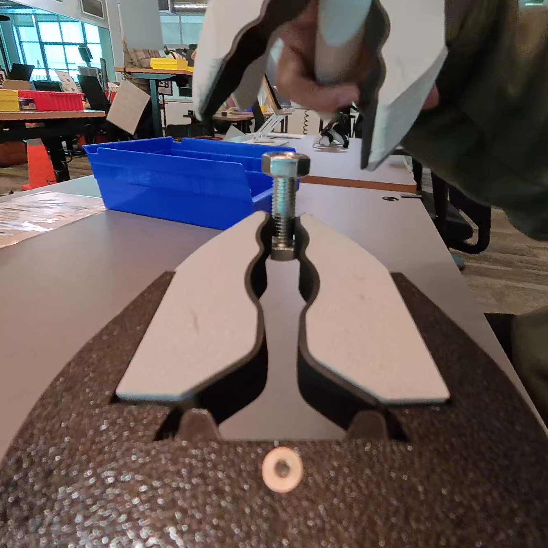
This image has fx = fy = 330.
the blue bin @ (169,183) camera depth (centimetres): 47.6
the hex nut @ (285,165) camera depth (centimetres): 11.8
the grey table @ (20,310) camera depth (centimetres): 30.1
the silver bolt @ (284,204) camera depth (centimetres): 12.6
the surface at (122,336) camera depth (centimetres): 7.7
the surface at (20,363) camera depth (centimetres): 24.6
